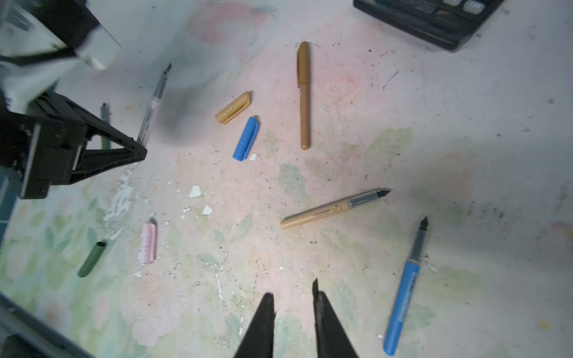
**Question:** If this photo were printed on thin paper and viewed through the back against a light, would the calculator appear to the left or right of the blue cap seen at (x=251, y=128)?
A: right
B: left
**Answer:** B

**Question:** To get closer to the calculator, which way should the gripper slide sideways in the camera's view, right or left?
A: left
B: right
**Answer:** B

**Question:** If this image were a map with north pointing down, which of the calculator or the blue cap seen at (x=251, y=128) would lie further north?
A: the calculator
B: the blue cap
**Answer:** B

